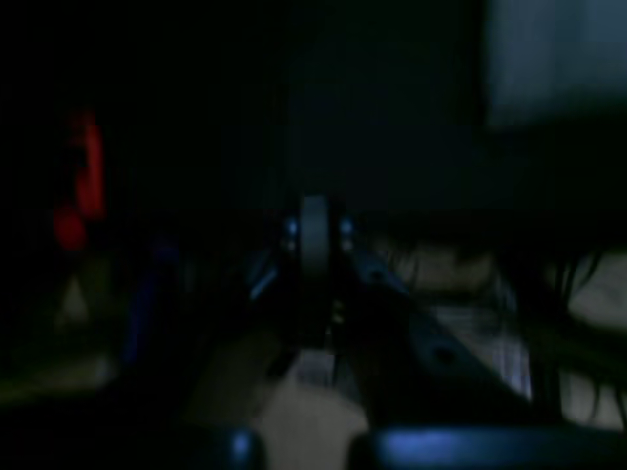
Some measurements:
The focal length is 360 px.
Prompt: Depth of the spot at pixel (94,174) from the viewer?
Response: 249 mm.

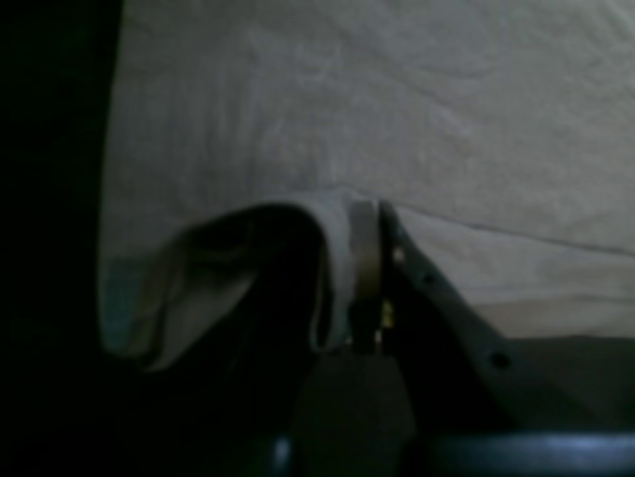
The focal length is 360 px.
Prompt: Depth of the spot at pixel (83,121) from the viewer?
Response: 133 mm.

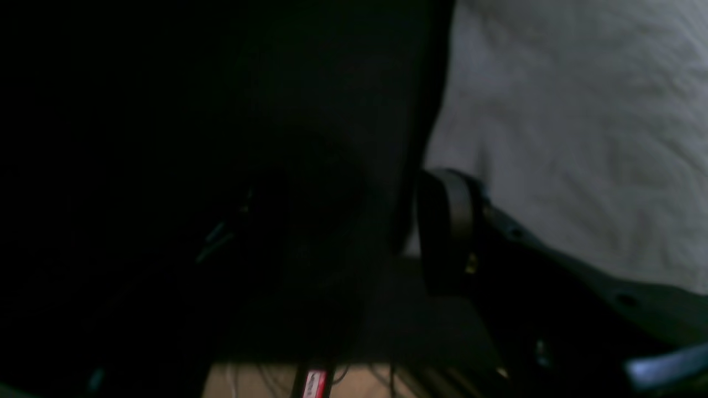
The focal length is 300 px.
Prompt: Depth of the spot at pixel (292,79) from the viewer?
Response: 115 mm.

